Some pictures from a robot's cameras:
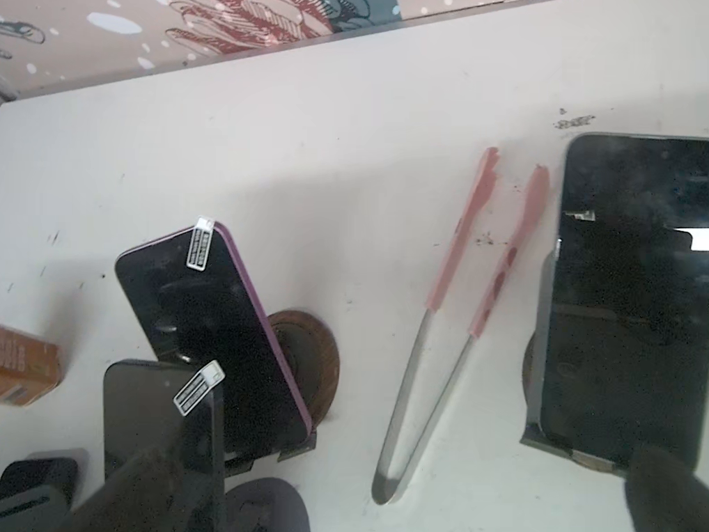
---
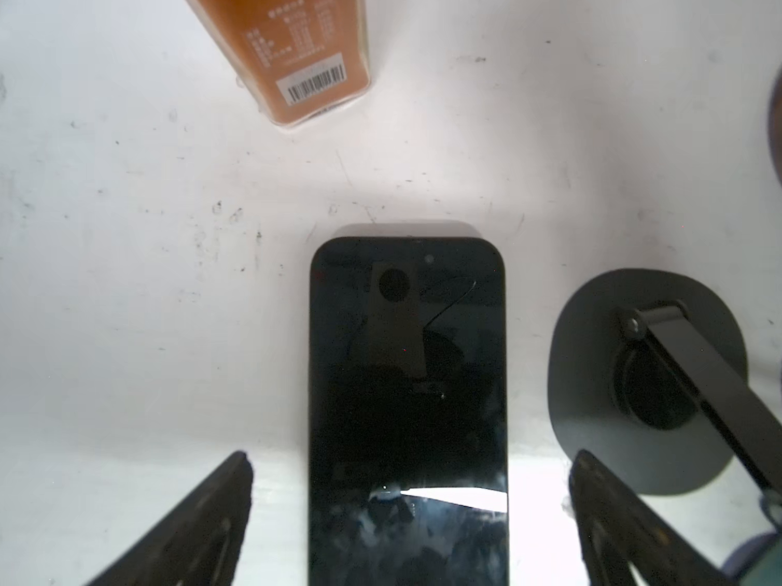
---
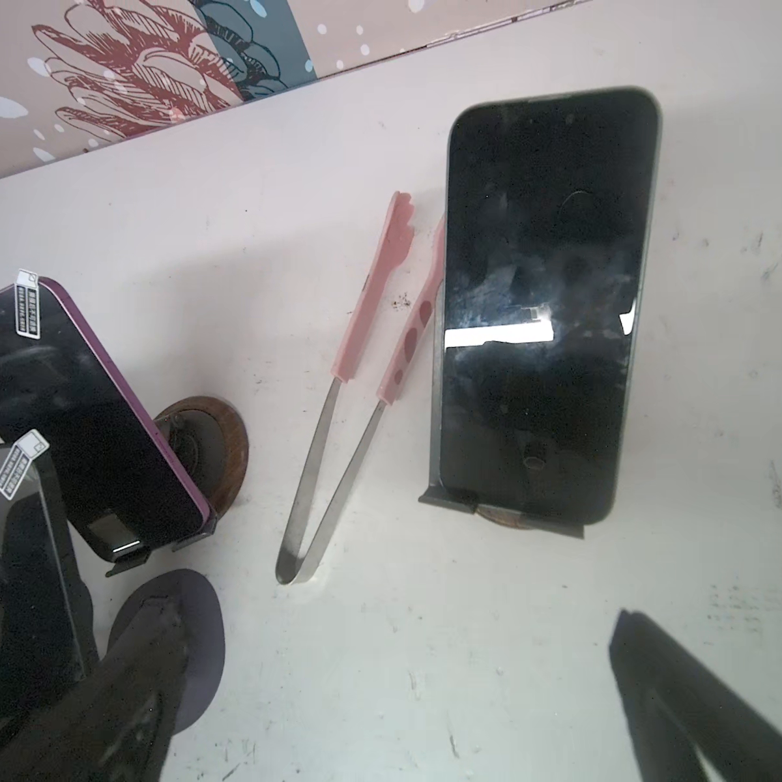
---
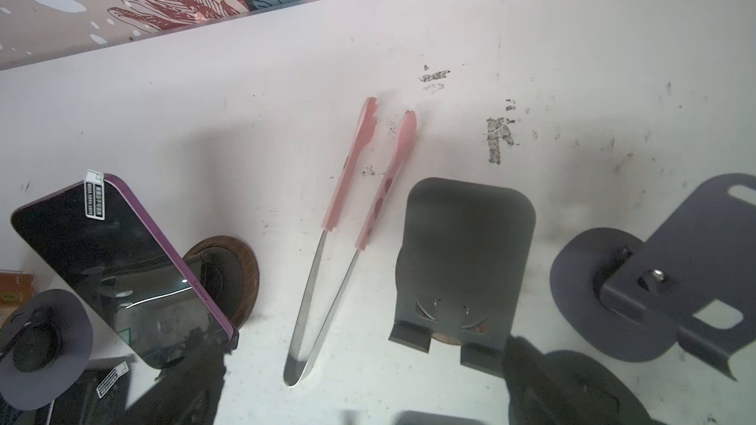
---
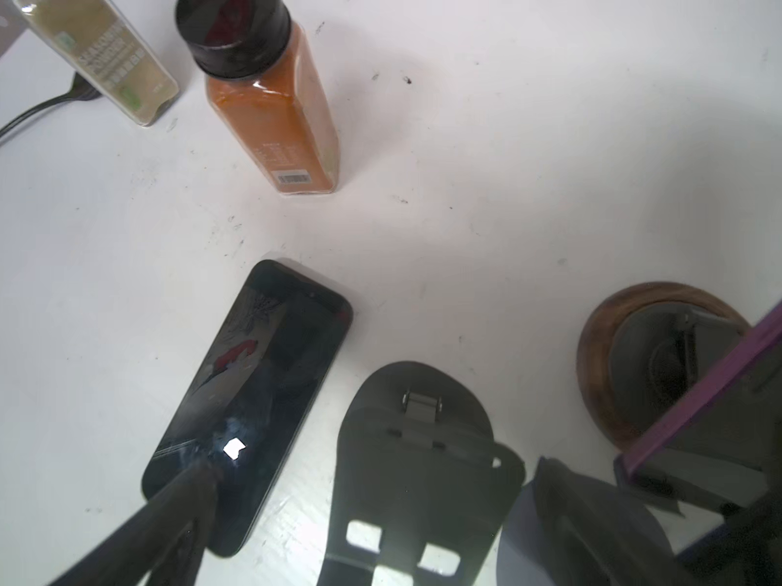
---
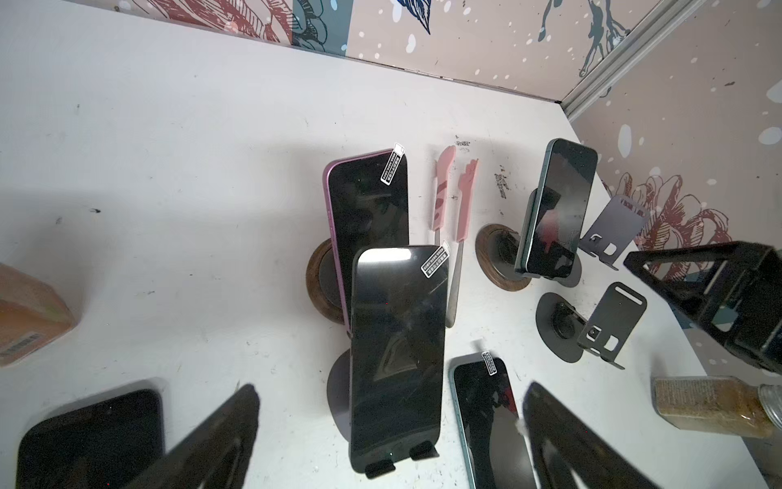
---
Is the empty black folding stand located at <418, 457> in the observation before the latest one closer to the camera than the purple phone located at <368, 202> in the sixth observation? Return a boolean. true
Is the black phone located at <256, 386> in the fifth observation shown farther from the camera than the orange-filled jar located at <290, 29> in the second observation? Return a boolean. true
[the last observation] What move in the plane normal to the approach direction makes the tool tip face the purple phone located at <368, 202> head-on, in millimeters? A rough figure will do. 14 mm left, 17 mm up
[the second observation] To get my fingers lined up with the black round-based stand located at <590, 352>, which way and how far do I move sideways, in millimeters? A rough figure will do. 73 mm right
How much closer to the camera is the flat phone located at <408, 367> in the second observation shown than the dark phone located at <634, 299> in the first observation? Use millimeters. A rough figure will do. 89 mm
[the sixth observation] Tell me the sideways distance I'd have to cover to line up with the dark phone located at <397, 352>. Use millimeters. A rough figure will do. 7 mm right
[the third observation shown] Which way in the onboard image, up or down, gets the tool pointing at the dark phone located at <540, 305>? up
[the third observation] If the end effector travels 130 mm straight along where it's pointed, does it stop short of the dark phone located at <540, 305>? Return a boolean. false
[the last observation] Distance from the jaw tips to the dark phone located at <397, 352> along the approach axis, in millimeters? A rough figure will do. 75 mm
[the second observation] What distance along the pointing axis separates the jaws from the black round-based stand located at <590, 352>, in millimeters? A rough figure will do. 47 mm
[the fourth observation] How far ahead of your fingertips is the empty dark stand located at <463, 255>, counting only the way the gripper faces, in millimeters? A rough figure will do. 67 mm
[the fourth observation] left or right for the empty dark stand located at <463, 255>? right
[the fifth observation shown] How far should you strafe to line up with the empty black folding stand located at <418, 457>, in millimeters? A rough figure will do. 13 mm right
